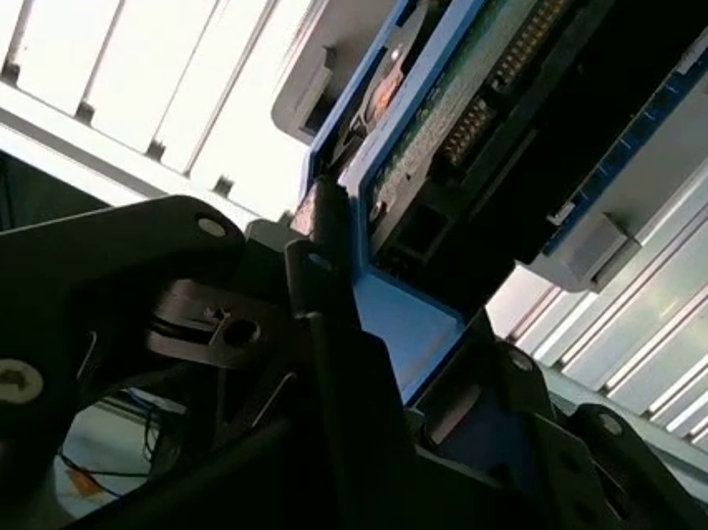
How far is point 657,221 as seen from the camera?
1.219 ft

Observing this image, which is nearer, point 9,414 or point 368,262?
point 9,414

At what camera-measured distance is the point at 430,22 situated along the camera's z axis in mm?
191

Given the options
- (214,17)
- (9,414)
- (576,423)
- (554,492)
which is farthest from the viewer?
(214,17)

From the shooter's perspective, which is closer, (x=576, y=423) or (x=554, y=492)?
(x=554, y=492)

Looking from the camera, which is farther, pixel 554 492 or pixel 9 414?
pixel 554 492

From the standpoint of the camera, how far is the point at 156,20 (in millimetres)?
319

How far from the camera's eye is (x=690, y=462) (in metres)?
0.46

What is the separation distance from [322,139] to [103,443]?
4.214 ft

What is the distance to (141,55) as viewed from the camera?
32.6cm

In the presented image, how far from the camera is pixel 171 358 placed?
0.355ft

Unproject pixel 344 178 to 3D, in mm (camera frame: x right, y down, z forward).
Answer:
(-3, -24, 182)

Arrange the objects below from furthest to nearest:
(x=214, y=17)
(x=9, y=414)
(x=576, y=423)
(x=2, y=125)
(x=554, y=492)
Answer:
(x=2, y=125) > (x=214, y=17) > (x=576, y=423) > (x=554, y=492) > (x=9, y=414)

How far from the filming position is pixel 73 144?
1.153ft

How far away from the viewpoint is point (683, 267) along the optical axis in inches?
15.22

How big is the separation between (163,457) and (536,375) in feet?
3.83

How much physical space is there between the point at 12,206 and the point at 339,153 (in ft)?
3.81

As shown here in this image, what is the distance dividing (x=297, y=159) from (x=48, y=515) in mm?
295

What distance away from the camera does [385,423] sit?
85 millimetres

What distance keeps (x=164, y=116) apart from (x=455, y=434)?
26.9cm

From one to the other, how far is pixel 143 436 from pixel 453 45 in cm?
133.3

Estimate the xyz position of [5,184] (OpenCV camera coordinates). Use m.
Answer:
(-0.615, -0.142, 1.145)

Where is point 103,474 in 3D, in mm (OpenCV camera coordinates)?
(-545, 456, 1389)
